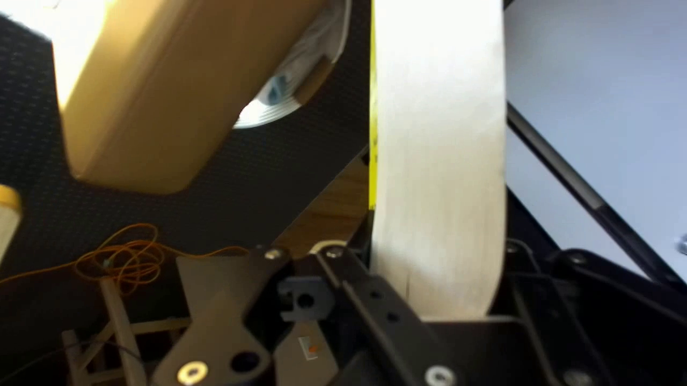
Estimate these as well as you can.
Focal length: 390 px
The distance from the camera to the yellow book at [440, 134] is 0.122 meters.
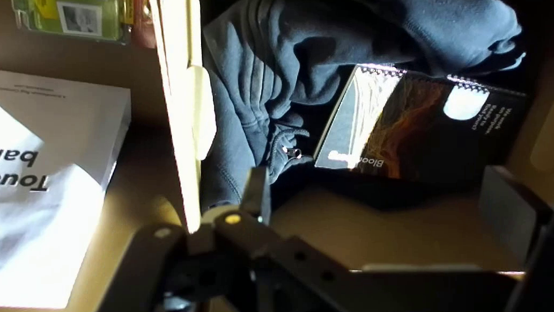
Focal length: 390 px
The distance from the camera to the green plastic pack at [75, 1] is 0.487 meters.
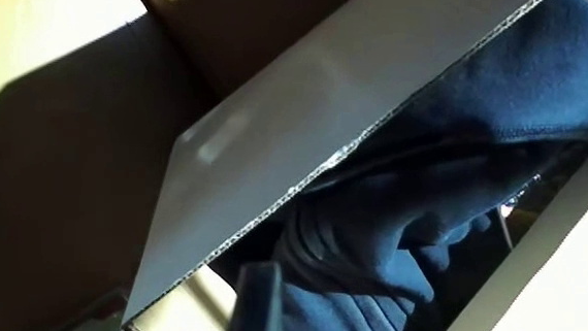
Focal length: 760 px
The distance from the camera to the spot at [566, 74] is 0.332 meters.
